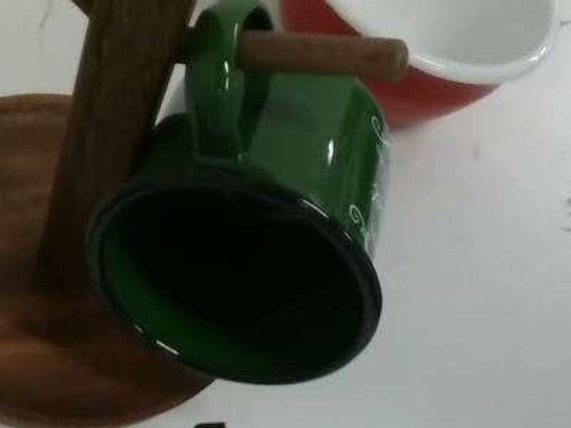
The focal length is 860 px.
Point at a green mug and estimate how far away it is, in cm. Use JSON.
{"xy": [231, 253], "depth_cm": 31.6}
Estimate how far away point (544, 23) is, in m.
0.421
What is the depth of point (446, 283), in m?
0.417
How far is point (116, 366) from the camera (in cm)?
32.7
